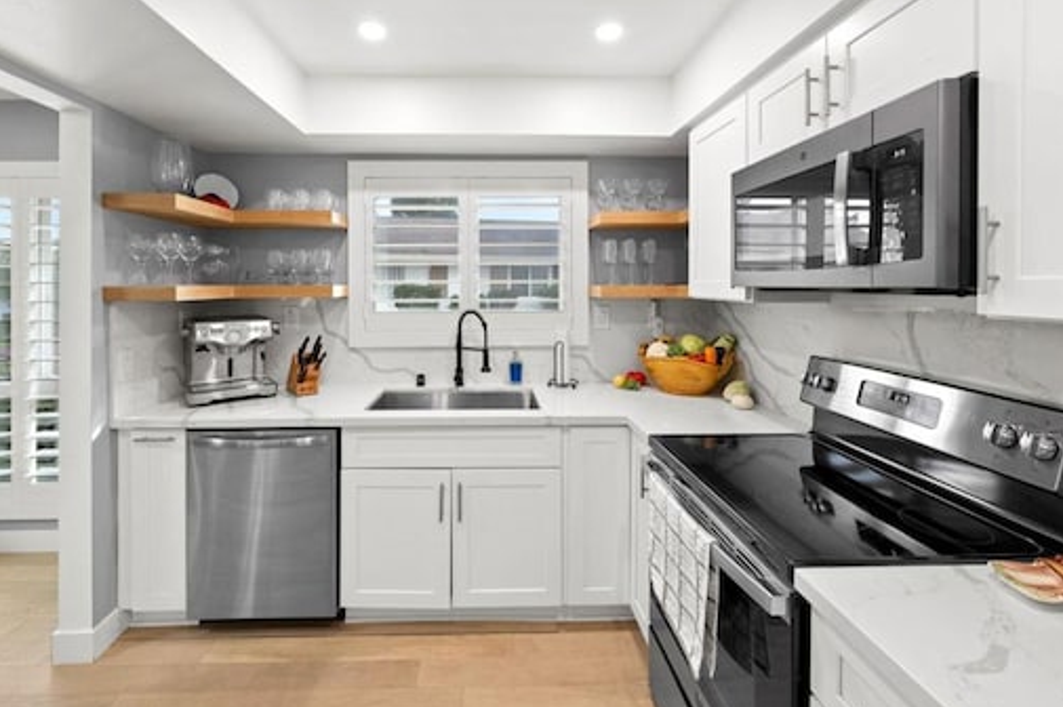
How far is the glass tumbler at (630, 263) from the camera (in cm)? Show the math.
Endpoints: (629, 237), (629, 284)
Real span ~ 23.9 cm
Span in the image = 284 - 237 = 47 px
Focal length ~ 650 px
Depth = focal length * real span / span in the image = 650 * 23.9 / 47 = 330.5 cm
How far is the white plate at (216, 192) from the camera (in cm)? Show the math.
Endpoints: (193, 181), (239, 197)
Real span ~ 24.7 cm
Span in the image = sqrt((239 - 193)**2 + (197 - 181)**2) = 49 px
Depth = focal length * real span / span in the image = 650 * 24.7 / 49 = 327.7 cm
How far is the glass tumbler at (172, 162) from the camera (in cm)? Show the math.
Endpoints: (172, 140), (172, 192)
Real span ~ 21.5 cm
Span in the image = 192 - 140 = 52 px
Depth = focal length * real span / span in the image = 650 * 21.5 / 52 = 268.8 cm
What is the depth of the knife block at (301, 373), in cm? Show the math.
Endpoints: (296, 355), (296, 397)
Real span ~ 20.1 cm
Span in the image = 397 - 355 = 42 px
Depth = focal length * real span / span in the image = 650 * 20.1 / 42 = 311.1 cm
